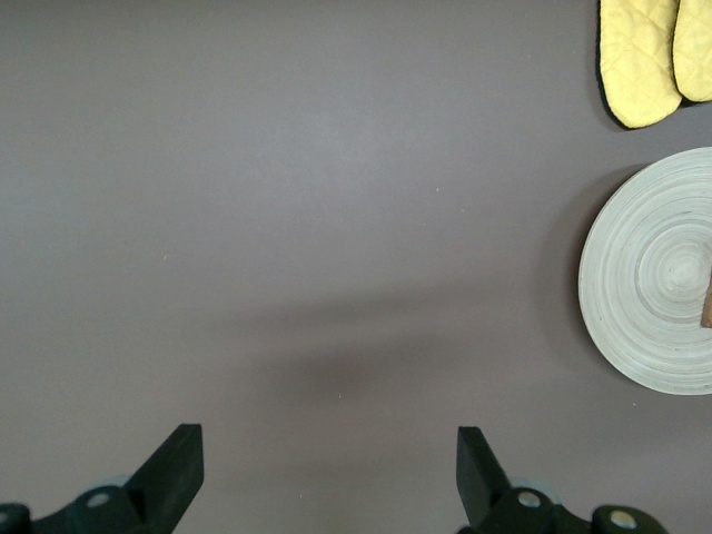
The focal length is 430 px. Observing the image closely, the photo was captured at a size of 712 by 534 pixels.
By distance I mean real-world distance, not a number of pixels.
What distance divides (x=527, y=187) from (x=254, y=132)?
334mm

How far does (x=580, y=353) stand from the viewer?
552 millimetres

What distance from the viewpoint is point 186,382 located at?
54.7cm

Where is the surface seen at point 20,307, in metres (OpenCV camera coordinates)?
(-0.421, 0.044, 0.531)

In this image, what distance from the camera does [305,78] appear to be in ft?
1.639

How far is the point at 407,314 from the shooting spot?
0.539m

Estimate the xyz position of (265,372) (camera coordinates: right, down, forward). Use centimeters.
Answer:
(-11.9, 12.7, 54.6)

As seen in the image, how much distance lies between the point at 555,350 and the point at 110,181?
1.933ft

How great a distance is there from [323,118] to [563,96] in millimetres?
286

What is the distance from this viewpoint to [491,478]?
115 mm

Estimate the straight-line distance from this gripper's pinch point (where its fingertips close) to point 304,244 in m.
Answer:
0.377

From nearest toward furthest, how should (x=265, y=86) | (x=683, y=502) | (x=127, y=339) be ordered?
(x=265, y=86), (x=127, y=339), (x=683, y=502)

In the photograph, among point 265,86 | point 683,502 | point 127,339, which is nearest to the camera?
point 265,86

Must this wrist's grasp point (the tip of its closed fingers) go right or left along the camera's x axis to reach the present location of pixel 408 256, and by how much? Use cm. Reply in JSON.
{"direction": "right", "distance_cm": 7.1}

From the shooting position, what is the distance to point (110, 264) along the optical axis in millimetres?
526

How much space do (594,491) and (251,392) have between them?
0.478 metres

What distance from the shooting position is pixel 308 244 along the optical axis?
52.5 centimetres

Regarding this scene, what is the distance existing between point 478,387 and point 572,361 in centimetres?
12.6

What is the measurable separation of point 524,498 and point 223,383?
50.1 cm

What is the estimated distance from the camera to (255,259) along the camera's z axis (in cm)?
52.7

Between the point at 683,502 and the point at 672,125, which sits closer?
the point at 672,125

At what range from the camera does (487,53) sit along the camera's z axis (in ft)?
1.638

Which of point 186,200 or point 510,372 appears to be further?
point 510,372

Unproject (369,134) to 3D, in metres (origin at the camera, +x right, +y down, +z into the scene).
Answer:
(0.012, -0.163, 0.509)

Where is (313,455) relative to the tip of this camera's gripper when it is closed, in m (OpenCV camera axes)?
(-0.050, 0.179, 0.399)

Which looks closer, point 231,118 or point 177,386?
point 231,118

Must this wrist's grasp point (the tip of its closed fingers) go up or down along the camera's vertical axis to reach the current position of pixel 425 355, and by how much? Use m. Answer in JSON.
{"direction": "down", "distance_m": 0.044}
